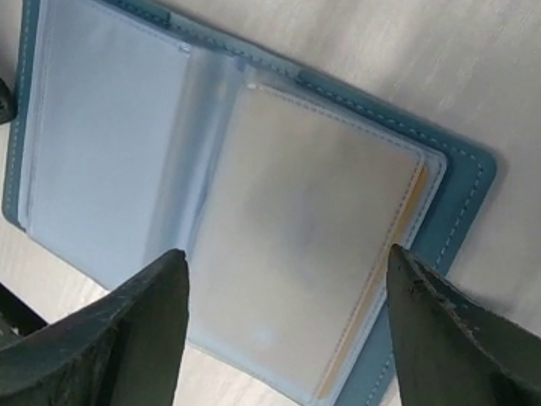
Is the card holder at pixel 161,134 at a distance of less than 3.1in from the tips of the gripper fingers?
Yes.
